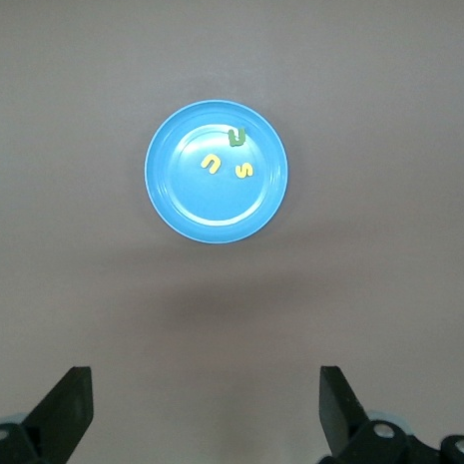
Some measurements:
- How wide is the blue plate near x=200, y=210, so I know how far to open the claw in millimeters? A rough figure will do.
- 197 millimetres
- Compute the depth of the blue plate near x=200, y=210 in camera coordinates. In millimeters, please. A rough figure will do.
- 558 millimetres
